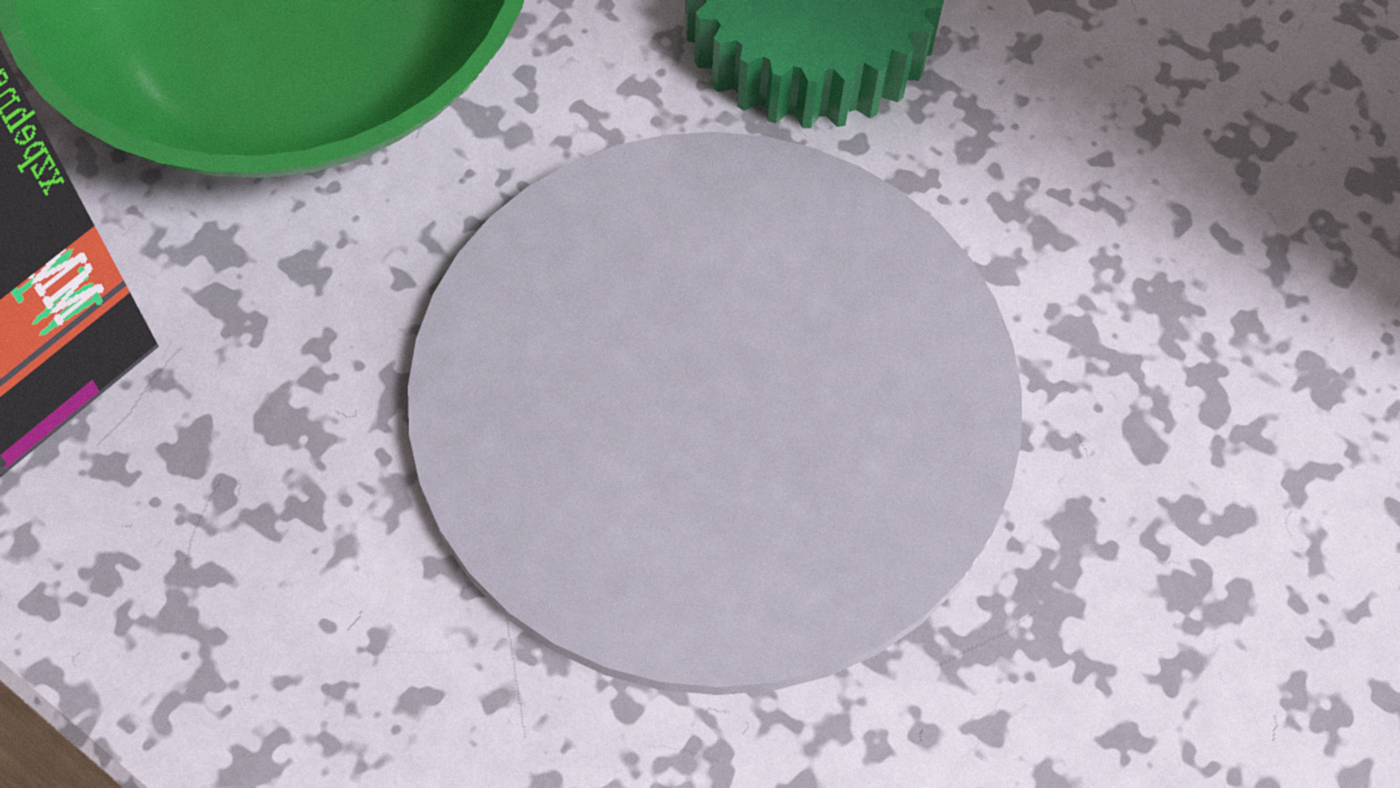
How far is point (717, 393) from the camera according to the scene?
27.6 centimetres

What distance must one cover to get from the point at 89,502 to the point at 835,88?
0.437 ft

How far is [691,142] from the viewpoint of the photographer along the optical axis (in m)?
0.296

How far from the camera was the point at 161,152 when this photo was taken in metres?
0.270

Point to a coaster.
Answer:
(714, 412)

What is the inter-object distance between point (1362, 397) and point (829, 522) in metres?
0.088

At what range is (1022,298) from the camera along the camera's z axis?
0.289 metres

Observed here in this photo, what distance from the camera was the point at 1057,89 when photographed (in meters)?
0.307

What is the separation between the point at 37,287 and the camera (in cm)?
24.7

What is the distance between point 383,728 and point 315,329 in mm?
65

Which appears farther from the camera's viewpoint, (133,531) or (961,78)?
(961,78)

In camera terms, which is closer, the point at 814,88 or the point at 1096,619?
the point at 1096,619

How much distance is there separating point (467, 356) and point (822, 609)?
0.219ft

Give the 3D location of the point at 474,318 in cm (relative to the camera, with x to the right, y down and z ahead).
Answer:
(-3.5, -1.2, 28.0)

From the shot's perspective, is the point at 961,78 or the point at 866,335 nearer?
the point at 866,335

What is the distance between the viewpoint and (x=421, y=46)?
0.990 ft

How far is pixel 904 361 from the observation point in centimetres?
27.9

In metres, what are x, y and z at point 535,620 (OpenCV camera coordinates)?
(-0.024, 0.032, 0.259)
